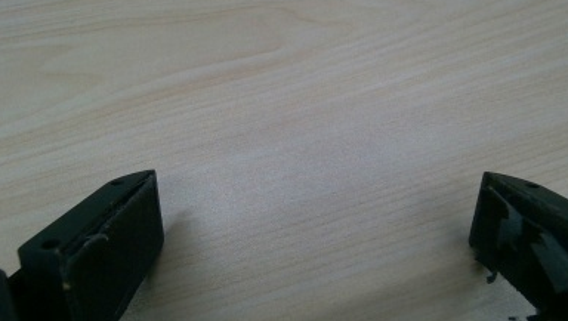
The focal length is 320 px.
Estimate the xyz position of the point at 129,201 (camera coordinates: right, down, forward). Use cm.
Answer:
(-3.5, 1.0, 7.3)

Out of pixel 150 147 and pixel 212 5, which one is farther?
pixel 212 5

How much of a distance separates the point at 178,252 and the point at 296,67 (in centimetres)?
8.3

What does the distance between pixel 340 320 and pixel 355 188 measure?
41 mm

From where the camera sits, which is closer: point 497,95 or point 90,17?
point 497,95

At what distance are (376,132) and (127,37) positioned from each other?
0.113m

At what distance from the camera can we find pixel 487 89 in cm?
12.4

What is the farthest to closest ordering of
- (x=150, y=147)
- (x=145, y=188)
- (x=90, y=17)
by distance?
(x=90, y=17) > (x=150, y=147) > (x=145, y=188)

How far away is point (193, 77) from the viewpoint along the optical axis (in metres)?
0.130

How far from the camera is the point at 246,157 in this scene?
114 millimetres

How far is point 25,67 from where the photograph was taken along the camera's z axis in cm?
13.4

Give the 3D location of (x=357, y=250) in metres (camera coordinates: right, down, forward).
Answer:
(0.023, 0.028, 0.099)

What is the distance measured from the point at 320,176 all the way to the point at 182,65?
73mm

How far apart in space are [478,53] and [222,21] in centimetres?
10.9

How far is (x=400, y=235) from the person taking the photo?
0.100 metres

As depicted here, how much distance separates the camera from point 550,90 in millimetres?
122

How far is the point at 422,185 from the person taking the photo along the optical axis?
108mm

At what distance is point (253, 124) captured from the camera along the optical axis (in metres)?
0.119

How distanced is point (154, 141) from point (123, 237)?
54 mm

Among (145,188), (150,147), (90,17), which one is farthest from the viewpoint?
(90,17)

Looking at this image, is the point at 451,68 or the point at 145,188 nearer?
the point at 145,188

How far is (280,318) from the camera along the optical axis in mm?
91

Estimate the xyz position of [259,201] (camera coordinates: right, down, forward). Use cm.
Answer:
(-0.8, 1.4, 10.6)
